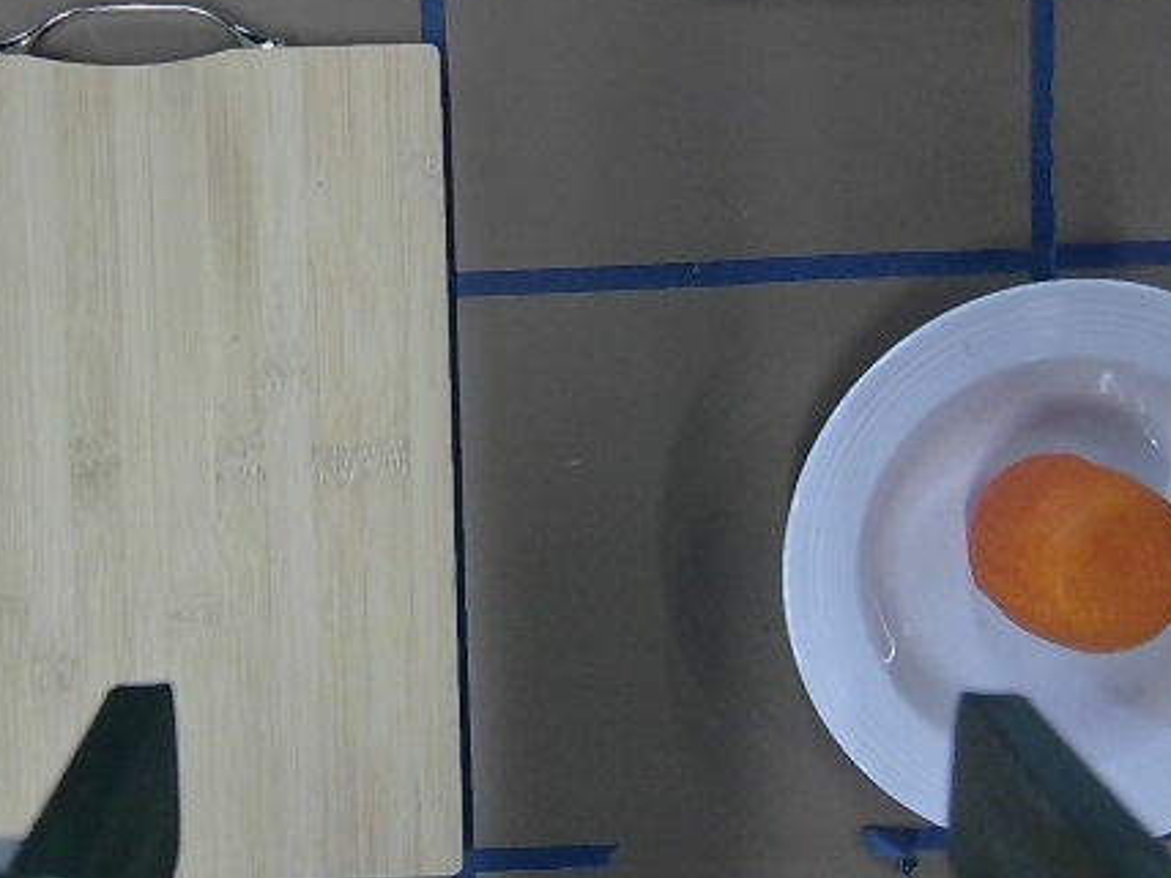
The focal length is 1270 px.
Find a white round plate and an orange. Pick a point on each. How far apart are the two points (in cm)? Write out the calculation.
White round plate: at (1125, 376), depth ≈ 49.2 cm
Orange: at (1079, 553), depth ≈ 45.3 cm
Offset across the image ≈ 7.3 cm
Depth offset = 49.2 - 45.3 = 3.9 cm
Total distance = sqrt(offset across the image^2 + depth offset^2) = sqrt(7.3^2 + 3.9^2) = 8.3 cm
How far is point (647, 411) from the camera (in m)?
0.51
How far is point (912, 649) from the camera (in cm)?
50.2
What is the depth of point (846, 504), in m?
0.49
